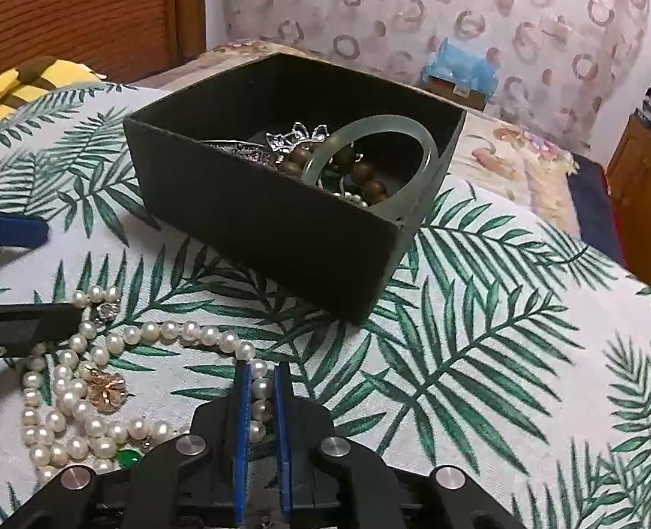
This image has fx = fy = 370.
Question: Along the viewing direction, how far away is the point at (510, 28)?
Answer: approximately 56.1 in

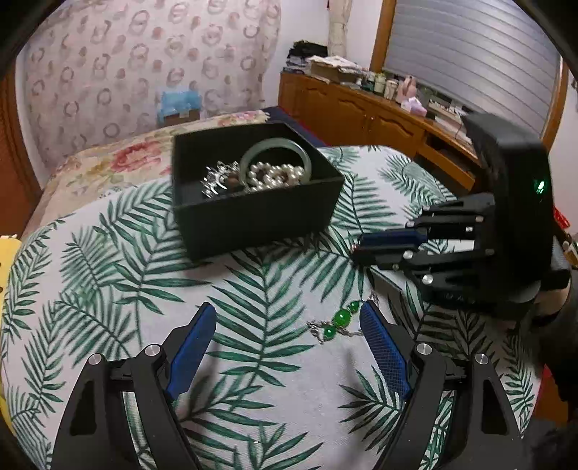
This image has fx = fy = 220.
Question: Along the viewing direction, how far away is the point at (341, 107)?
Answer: approximately 53.8 in

